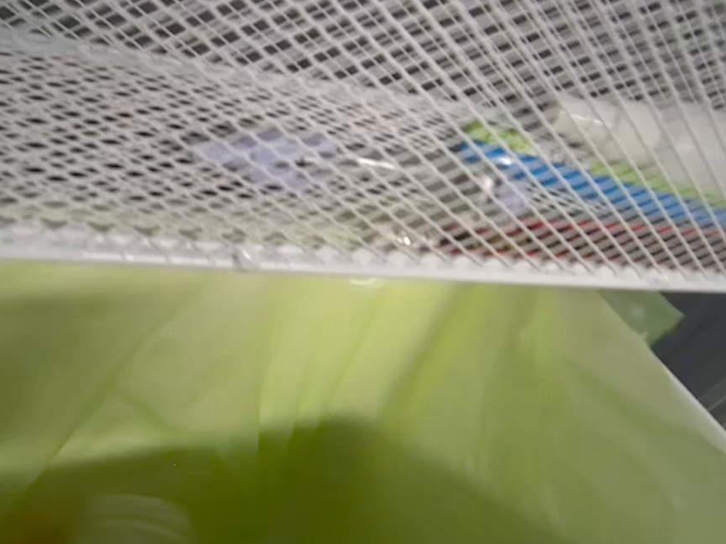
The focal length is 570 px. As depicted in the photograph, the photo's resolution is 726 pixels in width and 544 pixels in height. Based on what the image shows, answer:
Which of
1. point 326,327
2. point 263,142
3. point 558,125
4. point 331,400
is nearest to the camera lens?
point 263,142

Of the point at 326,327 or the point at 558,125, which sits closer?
the point at 558,125

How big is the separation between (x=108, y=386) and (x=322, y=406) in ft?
0.440

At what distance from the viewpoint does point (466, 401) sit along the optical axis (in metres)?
0.298

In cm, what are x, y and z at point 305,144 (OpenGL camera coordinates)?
(-1.7, 3.3, -15.7)

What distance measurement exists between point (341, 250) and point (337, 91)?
0.211 ft

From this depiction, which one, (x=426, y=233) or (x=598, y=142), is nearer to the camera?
(x=426, y=233)

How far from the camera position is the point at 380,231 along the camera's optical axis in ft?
0.495

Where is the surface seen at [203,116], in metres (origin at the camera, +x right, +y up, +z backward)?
(-0.043, 0.039, -0.147)

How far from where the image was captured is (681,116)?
24.3 cm

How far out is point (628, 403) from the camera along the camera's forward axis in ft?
0.770

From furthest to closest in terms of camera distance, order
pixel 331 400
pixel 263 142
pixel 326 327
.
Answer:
pixel 331 400
pixel 326 327
pixel 263 142

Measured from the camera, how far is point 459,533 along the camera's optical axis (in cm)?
30.6

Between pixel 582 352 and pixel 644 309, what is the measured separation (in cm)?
2.6

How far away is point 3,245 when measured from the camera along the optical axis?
9.9 cm

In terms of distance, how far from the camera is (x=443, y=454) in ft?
1.022

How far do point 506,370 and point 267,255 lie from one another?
17.5cm

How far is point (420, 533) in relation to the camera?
1.082 ft

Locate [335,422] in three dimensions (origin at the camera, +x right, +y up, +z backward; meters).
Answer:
(-0.019, -0.081, -0.339)

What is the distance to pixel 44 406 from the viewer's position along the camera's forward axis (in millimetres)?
209

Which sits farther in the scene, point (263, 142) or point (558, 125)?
point (558, 125)

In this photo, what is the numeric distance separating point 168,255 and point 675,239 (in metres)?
0.166

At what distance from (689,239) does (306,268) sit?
13.9 centimetres
